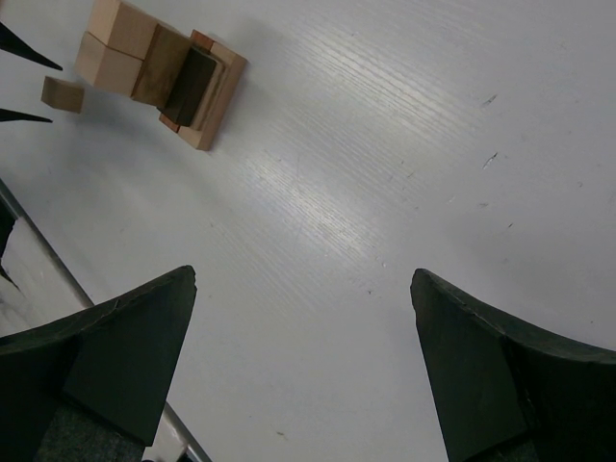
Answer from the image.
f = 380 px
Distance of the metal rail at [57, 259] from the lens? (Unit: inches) About 19 in.
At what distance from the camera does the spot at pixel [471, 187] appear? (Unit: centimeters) About 24 cm.
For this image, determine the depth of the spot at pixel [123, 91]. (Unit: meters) About 0.28 m.
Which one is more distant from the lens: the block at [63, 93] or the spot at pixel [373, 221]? The block at [63, 93].
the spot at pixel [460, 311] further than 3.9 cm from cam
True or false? True.
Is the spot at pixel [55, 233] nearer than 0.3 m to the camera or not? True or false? False.
